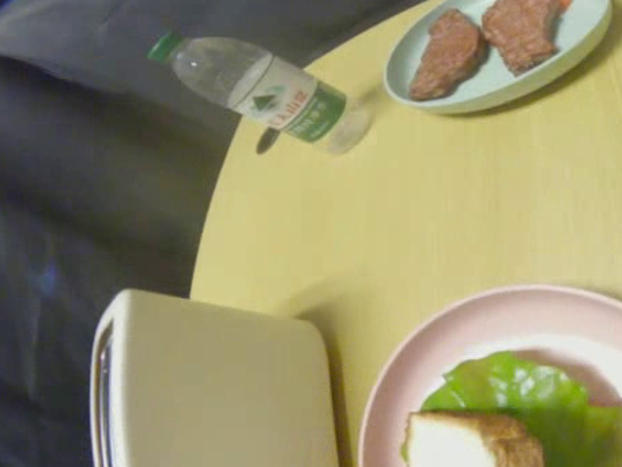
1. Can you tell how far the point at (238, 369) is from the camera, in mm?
Somewhere near 268 mm.
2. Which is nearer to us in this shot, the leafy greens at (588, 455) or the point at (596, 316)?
The leafy greens at (588, 455) is nearer.
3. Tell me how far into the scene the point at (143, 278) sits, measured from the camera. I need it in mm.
About 770 mm from the camera.
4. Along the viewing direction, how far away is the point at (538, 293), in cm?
It's 19.0 cm away.
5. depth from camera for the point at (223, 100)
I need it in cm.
It's about 37.8 cm away.
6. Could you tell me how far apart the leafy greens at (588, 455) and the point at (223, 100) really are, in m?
Best guess: 0.395 m.
